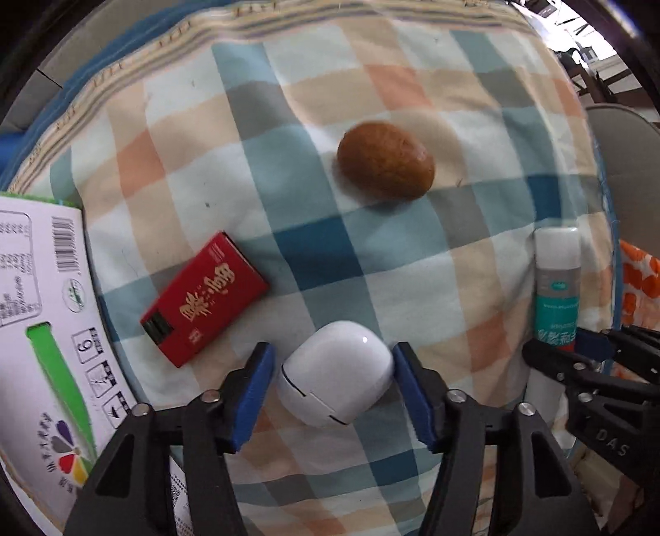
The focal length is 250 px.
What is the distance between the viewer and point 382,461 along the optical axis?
128 millimetres

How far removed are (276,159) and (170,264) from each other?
0.070m

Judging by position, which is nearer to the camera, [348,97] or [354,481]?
[348,97]

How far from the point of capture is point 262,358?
10.0 cm

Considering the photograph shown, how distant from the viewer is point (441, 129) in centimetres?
10.0

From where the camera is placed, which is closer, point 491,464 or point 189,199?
point 189,199

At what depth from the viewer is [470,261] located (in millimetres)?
111

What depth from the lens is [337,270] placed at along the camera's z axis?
10.9 cm

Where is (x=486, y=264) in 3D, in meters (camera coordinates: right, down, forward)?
(0.080, -0.008, 0.112)

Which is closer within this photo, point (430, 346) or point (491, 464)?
point (430, 346)

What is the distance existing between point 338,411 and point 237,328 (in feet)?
0.197

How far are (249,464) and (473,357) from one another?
150 mm

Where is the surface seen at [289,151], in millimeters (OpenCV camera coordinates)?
(-17, -55, 97)

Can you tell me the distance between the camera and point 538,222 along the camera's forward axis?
0.109 metres

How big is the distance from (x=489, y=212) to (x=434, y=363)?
3.27 inches

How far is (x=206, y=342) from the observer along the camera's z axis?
0.108 metres

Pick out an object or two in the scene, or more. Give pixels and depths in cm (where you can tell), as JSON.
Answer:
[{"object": "brown walnut", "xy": [386, 161], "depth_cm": 8.5}, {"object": "white rounded case", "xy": [335, 373], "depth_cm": 10.2}, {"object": "bottle", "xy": [557, 285]}, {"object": "red box", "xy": [205, 299], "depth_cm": 10.4}]

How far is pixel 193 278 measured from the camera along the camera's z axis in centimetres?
10.2
